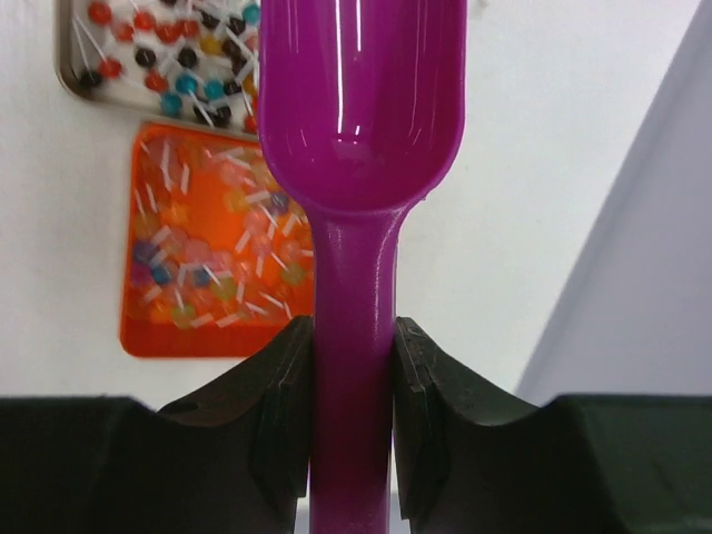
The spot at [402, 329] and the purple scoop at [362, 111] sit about 2.4 inches from each other.
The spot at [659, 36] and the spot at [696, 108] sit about 3.5 inches from each other.
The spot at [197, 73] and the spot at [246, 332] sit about 8.7 inches from each other.
